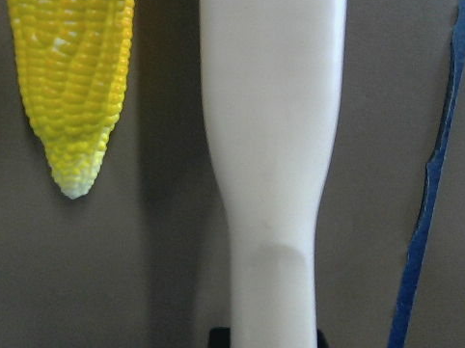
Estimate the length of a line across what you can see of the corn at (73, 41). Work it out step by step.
True size ≈ 4.3 cm
Edge pixels: (14, 41), (130, 41)
Size in pixels = 130 - 14 = 116 px
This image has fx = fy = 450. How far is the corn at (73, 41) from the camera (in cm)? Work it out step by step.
Distance = focal length × true size / size in pixels = 450 × 4.3 / 116 = 16.7 cm
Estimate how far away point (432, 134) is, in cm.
23.5
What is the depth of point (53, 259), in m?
0.23
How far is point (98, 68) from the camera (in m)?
0.17
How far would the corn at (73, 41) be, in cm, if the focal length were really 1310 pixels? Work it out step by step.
Distance = focal length × true size / size in pixels = 1310 × 4.3 / 116 = 48.6 cm
